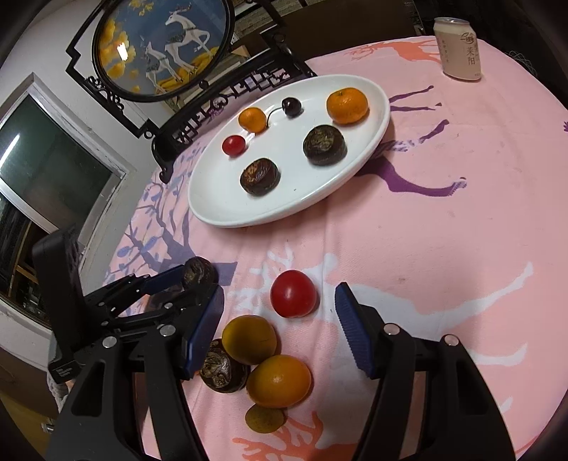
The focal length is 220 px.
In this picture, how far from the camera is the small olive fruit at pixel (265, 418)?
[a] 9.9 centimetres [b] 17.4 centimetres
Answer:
[a]
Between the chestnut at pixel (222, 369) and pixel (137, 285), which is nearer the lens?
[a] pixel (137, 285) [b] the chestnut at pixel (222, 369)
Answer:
[b]
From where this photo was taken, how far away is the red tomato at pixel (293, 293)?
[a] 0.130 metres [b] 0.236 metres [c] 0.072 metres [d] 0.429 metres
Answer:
[a]
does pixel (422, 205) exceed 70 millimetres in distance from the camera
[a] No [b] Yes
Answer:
[b]
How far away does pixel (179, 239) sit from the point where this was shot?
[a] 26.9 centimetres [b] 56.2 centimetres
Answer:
[a]
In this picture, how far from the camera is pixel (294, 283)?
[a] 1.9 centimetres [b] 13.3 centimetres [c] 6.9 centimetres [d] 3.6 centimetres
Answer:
[b]
